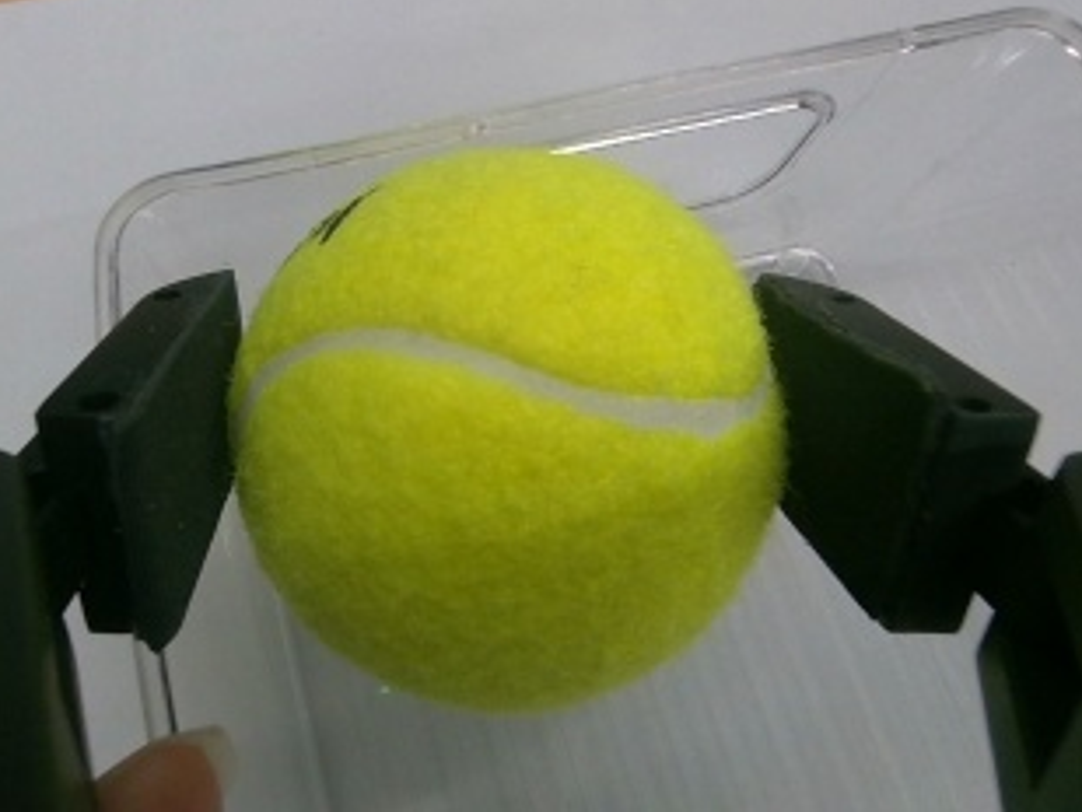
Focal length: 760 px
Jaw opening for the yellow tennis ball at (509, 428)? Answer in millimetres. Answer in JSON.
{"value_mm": 65}
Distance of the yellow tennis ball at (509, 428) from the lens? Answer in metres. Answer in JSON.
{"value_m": 0.076}
